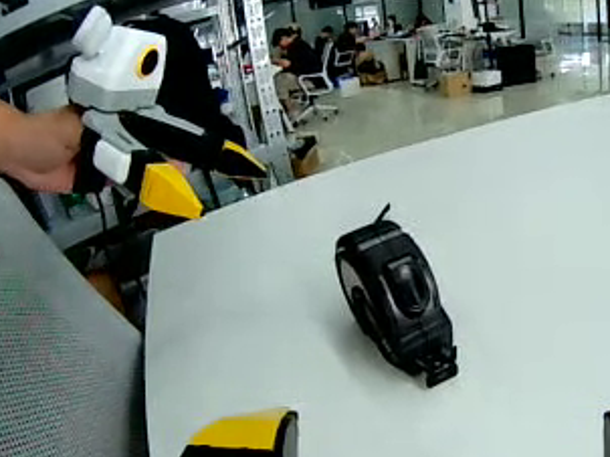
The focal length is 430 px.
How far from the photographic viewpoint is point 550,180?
1.501 ft

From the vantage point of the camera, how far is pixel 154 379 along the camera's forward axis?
12.78 inches

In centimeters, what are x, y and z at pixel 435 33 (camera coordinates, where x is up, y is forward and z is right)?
(237.0, 463.2, 145.9)

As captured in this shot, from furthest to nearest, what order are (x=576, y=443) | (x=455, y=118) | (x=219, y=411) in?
(x=455, y=118) > (x=219, y=411) > (x=576, y=443)

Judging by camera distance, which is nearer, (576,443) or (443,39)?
(576,443)

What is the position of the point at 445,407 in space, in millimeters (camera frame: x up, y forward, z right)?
(-108, 230, 78)

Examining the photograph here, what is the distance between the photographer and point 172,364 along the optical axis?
0.34m

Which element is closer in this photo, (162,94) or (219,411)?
(219,411)

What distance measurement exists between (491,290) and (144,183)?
270 millimetres

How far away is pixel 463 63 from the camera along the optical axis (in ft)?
14.41

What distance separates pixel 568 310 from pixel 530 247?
0.10 meters

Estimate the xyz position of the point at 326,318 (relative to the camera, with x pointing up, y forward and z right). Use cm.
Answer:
(-7.2, 34.3, 1.5)

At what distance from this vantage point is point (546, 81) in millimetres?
4005

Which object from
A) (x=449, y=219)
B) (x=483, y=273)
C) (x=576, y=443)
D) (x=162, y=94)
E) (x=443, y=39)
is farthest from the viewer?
(x=443, y=39)

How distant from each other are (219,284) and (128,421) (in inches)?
7.02

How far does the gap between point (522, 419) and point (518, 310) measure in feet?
0.33

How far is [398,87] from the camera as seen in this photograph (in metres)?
5.14

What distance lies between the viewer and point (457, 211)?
0.45m

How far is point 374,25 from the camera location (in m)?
5.41

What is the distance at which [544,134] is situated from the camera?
620 millimetres

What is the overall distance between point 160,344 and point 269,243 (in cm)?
17.8

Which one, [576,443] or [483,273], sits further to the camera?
[483,273]

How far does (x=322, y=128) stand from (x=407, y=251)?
12.803 feet
